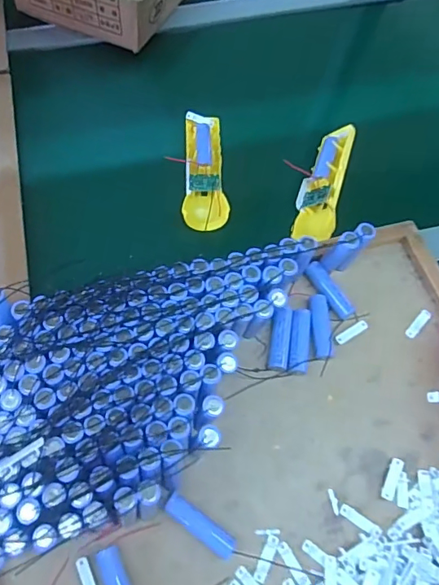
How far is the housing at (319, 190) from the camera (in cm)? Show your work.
Endpoints: (342, 126), (317, 241)
Physical span ~ 13.7 cm
Apparent span = sqrt((342 - 317)**2 + (241 - 126)**2) = 118 px
Focal length ~ 490 px
Depth = focal length * physical span / apparent span = 490 * 13.7 / 118 = 56.9 cm
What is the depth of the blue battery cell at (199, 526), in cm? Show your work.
Endpoints: (167, 499), (234, 553)
Physical span ~ 7.2 cm
Apparent span = sqrt((234 - 167)**2 + (553 - 499)**2) = 86 px
Depth = focal length * physical span / apparent span = 490 * 7.2 / 86 = 41.0 cm
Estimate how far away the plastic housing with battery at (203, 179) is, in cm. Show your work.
Endpoints: (210, 117), (204, 232)
Physical span ~ 13.6 cm
Apparent span = sqrt((210 - 204)**2 + (232 - 117)**2) = 115 px
Depth = focal length * physical span / apparent span = 490 * 13.6 / 115 = 57.9 cm
